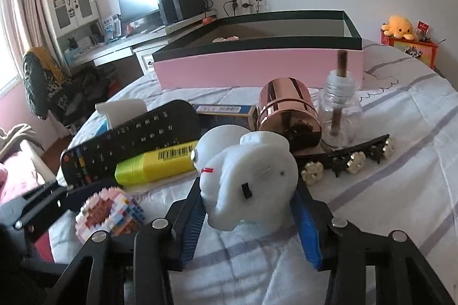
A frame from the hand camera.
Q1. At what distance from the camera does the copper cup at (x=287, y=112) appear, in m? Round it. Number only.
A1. 0.13

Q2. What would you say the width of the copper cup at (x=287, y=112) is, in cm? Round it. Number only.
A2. 4

